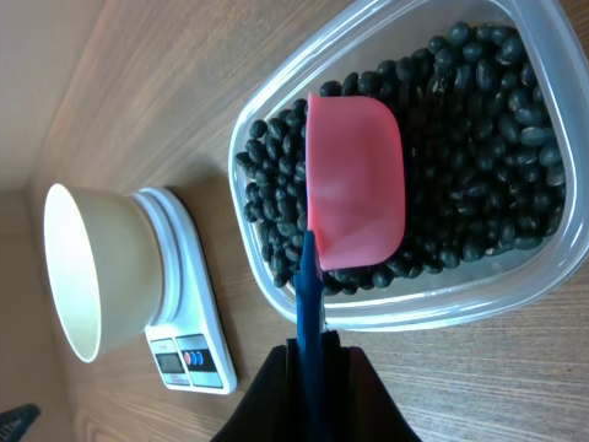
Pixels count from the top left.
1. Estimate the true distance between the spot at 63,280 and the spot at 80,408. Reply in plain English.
They're about 62.6 centimetres apart.
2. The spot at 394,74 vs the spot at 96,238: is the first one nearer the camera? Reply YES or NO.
YES.
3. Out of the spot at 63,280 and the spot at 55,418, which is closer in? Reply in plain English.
the spot at 63,280
